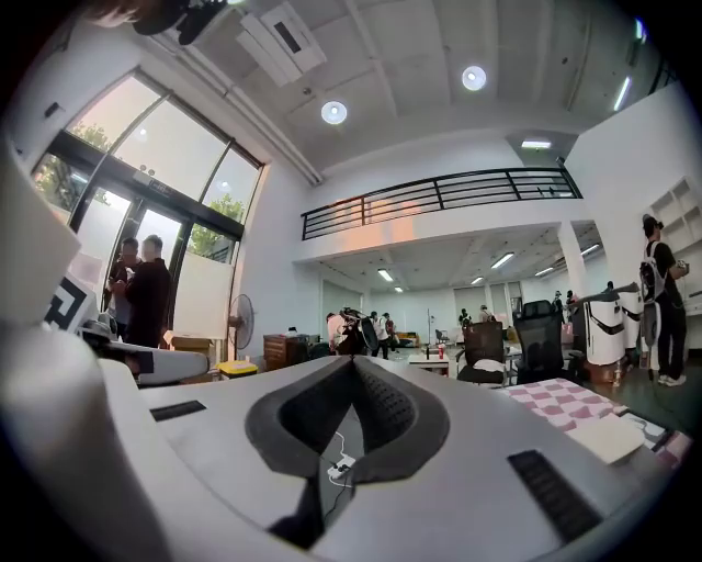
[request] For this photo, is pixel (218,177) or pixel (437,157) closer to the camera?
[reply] pixel (218,177)
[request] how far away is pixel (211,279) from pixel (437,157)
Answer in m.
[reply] 5.03 m
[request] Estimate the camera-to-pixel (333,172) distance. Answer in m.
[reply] 4.17 m
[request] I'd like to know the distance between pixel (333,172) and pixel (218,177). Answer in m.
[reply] 2.87 m
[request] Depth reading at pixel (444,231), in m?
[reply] 2.48 m
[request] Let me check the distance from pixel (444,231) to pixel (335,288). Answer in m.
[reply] 3.89 m
